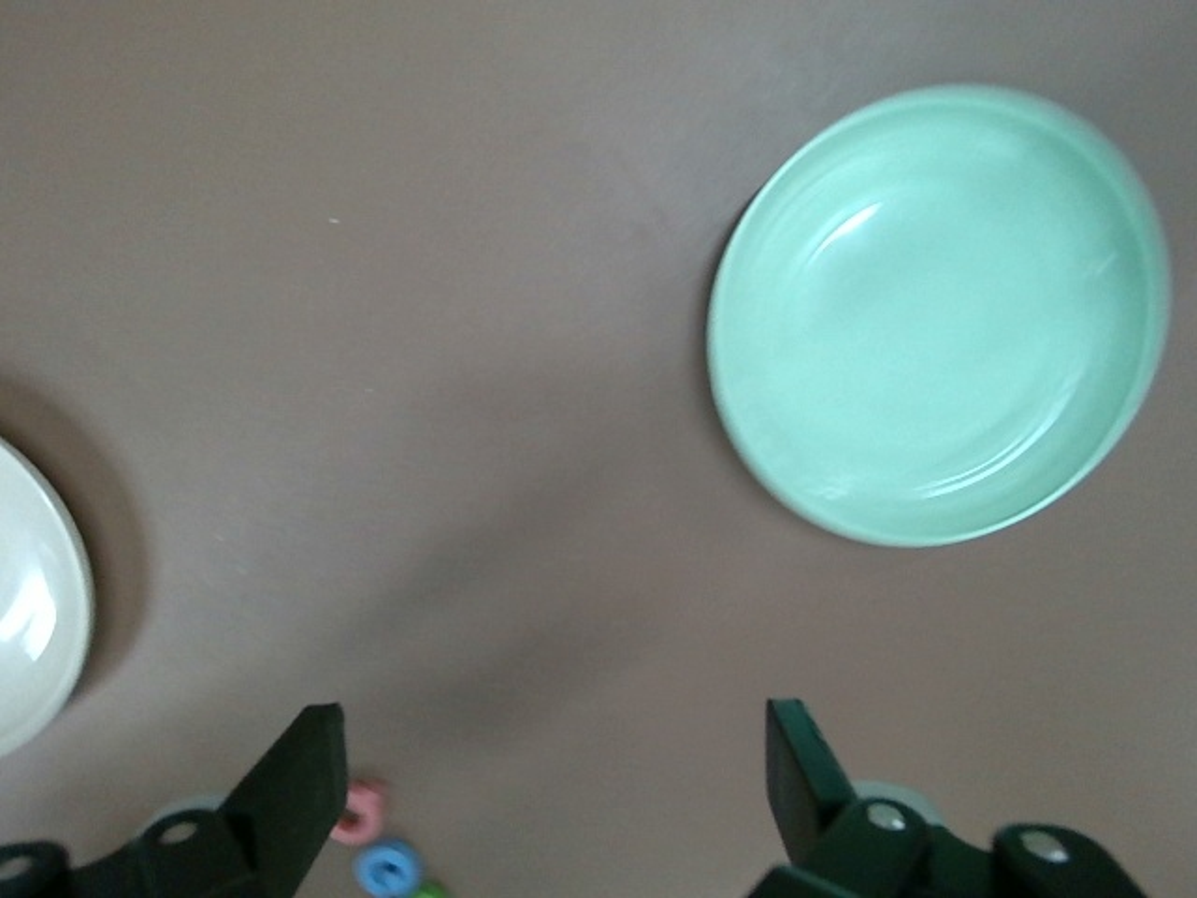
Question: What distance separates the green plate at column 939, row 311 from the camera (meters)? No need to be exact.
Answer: 0.34 m

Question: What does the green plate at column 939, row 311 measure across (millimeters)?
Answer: 203 mm

